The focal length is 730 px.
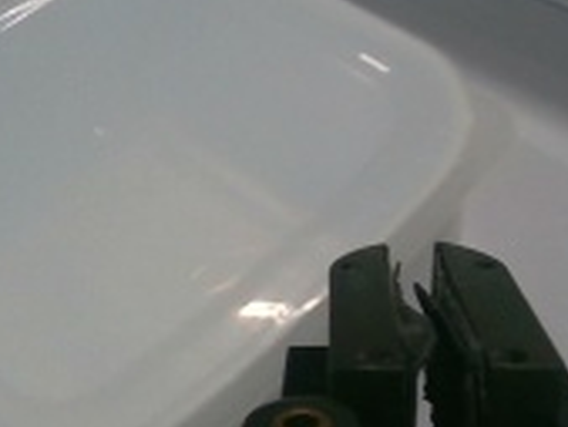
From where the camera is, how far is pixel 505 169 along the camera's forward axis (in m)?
0.204

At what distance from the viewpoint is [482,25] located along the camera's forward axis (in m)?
0.243

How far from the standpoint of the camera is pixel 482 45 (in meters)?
0.237

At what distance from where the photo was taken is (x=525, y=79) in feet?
0.735

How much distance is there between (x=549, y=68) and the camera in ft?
0.737
